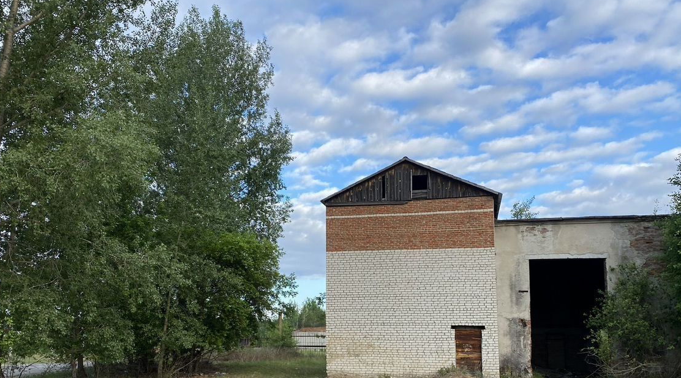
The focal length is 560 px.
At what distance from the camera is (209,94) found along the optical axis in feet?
79.1

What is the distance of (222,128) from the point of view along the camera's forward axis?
23561mm

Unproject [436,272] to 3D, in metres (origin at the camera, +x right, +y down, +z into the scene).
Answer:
(3.02, 2.63, 17.79)

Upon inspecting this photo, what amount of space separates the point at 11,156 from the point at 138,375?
11.0 meters

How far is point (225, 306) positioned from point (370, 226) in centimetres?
599

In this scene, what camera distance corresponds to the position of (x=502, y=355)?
17.5 metres

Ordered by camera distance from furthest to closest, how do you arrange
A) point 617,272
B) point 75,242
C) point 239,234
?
point 239,234, point 617,272, point 75,242

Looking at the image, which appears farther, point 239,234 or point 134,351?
point 239,234

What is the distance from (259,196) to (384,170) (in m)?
10.2

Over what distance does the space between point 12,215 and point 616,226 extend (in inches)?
670

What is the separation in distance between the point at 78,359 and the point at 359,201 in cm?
1120

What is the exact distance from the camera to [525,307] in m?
17.6

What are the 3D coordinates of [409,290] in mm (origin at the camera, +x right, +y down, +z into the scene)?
(2191, 3220, 17919)

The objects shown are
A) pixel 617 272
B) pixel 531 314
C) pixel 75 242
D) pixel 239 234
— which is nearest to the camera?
pixel 75 242

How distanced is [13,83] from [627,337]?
18160 millimetres

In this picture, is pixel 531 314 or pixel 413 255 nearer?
pixel 413 255

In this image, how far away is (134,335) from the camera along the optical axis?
1730cm

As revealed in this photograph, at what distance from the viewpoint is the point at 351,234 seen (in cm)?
1871

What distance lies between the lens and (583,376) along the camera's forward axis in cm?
2071

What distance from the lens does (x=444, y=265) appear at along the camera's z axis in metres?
17.8

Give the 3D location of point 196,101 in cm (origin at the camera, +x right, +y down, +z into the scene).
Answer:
(-584, -356, 2270)

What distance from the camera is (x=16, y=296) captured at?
1297cm

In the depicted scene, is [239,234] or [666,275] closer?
[666,275]
